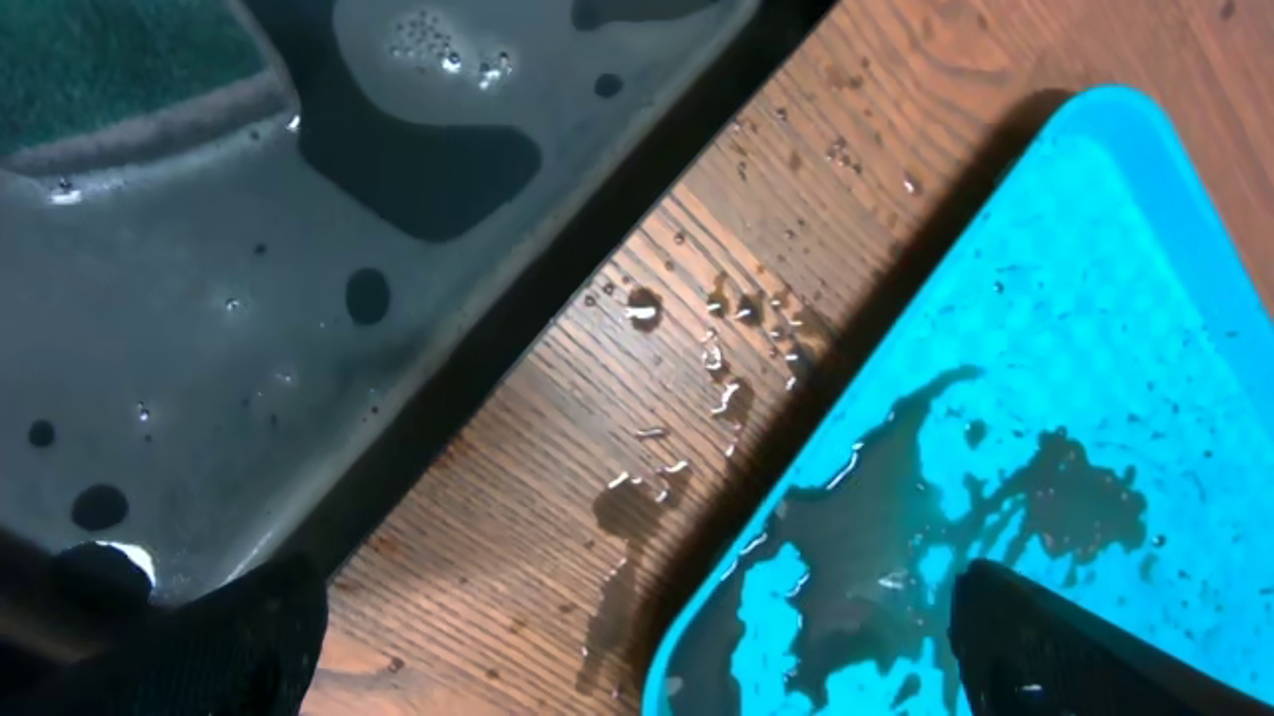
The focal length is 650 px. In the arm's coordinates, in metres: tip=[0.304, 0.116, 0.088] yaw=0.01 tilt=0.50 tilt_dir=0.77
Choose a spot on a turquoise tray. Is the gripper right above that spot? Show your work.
Turquoise tray: pixel (1042, 440)
Where the gripper would land: (510, 438)
Offset right in the picture: about 0.215 m
Offset up in the picture: about -0.016 m
Picture right, in the arm's axes = (cos(yaw), sin(yaw)) = (cos(0.01), sin(0.01)) = (1.000, 0.010)
Picture up, in the arm's axes = (-sin(yaw), cos(yaw)) = (-0.010, 1.000)
Move = offset right * picture right + offset up * picture up = 0.215 * (1.000, 0.010) + (-0.016) * (-0.010, 1.000) = (0.215, -0.014) m
Goal = tip + move = (0.304, 0.116) + (0.215, -0.014) = (0.519, 0.102) m
Distance to move = sqrt(0.215^2 + (-0.014)^2) = 0.215 m
Lined up (within 0.02 m)? 0.215 >= 0.02, so no
